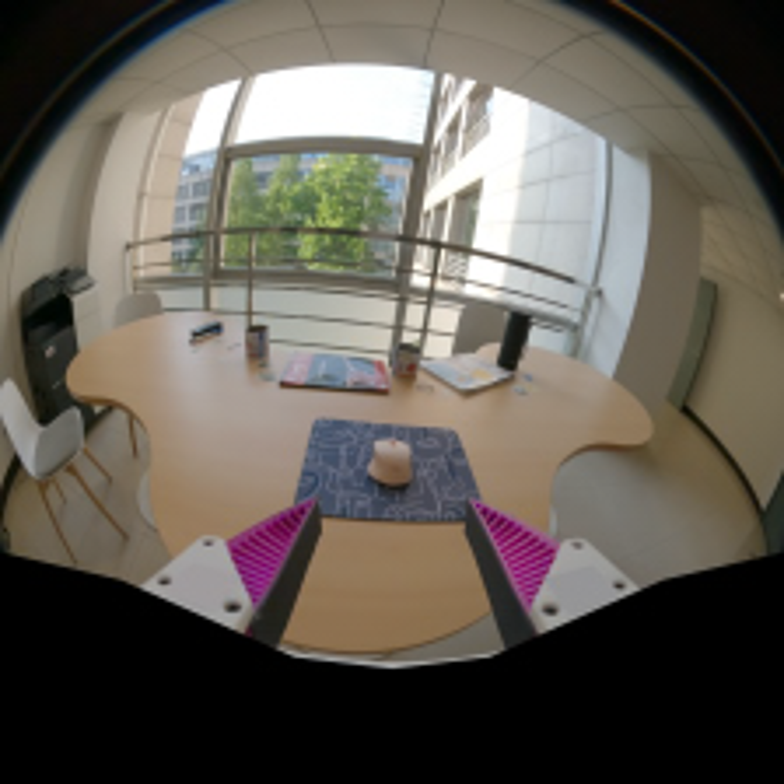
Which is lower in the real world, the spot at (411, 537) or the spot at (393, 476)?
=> the spot at (411, 537)
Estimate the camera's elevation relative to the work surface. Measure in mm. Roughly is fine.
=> about 369 mm
